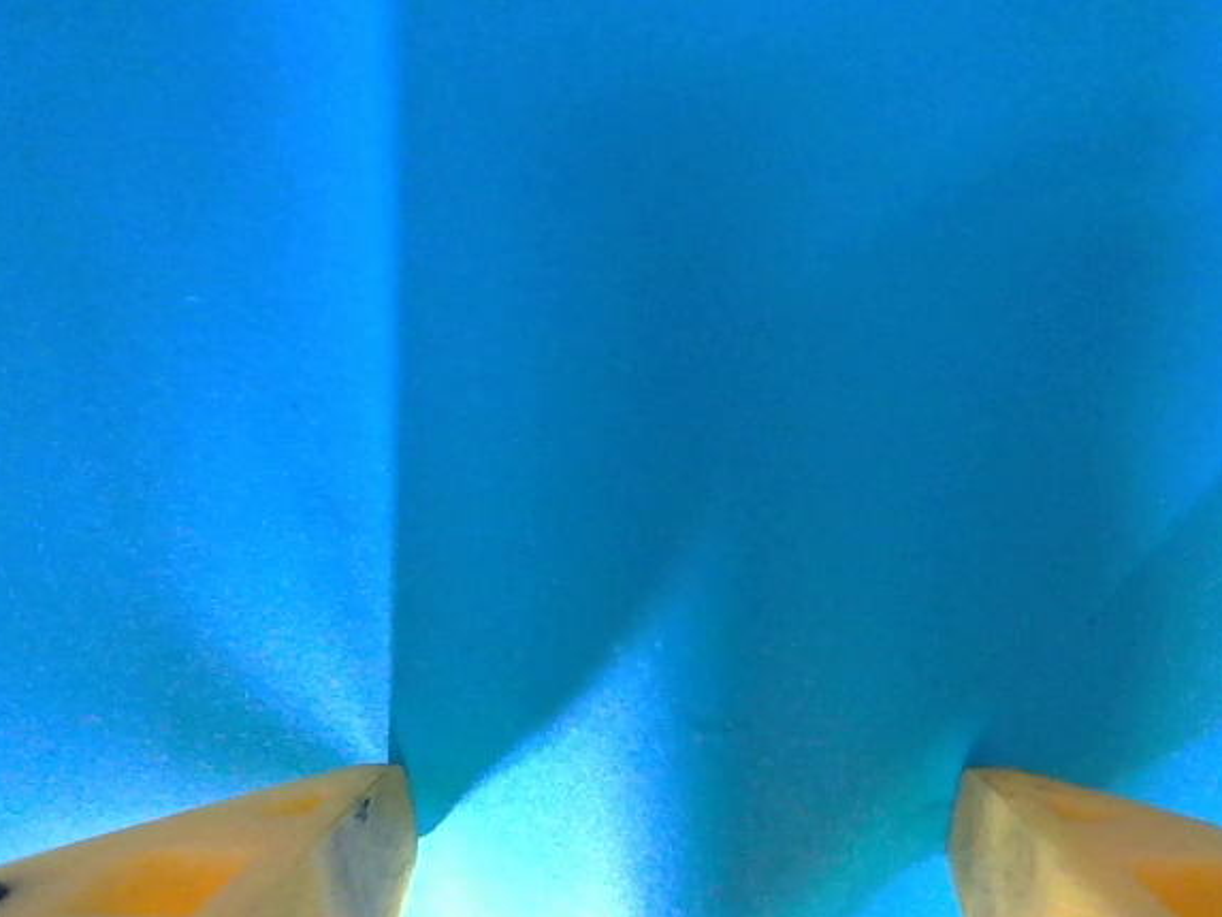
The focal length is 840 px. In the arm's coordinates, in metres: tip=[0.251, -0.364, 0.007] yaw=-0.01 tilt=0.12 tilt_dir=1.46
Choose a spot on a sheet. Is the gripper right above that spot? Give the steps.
Sheet: at (694, 365)
Where the gripper would land: (681, 753)
Error right in the image: about 0.001 m
Error up in the image: about 0.047 m
Image right, in the arm's axes = (cos(yaw), sin(yaw)) = (cos(-0.01), sin(-0.01)) = (1.000, -0.010)
Image up, in the arm's axes = (-sin(yaw), cos(yaw)) = (0.010, 1.000)
Move = error right * image right + error up * image up = 0.001 * (1.000, -0.010) + 0.047 * (0.010, 1.000) = (0.001, 0.047) m
New position = tip + move = (0.251, -0.364) + (0.001, 0.047) = (0.252, -0.317) m
Length of the move = sqrt(0.001^2 + 0.047^2) = 0.047 m
Lined up (within 0.02 m)? 0.047 >= 0.02, so no
